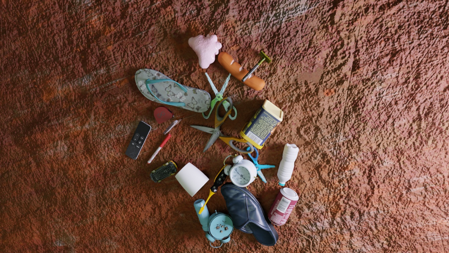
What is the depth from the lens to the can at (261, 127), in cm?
93.8
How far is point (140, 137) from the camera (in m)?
1.12
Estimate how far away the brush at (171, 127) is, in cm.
99.7
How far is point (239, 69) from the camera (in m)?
0.94
